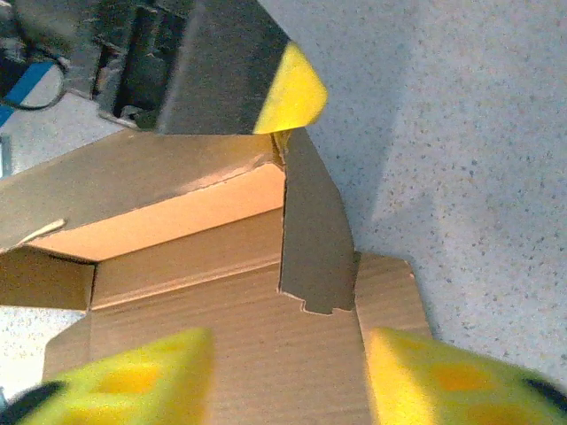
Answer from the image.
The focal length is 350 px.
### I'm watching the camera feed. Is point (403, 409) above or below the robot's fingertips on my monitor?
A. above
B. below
B

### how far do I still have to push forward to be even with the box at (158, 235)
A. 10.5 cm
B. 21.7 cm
B

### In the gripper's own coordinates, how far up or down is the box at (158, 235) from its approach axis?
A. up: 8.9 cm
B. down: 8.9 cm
B

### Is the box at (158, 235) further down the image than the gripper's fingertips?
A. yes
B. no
B

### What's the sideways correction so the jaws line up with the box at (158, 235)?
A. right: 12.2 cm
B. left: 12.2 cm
B

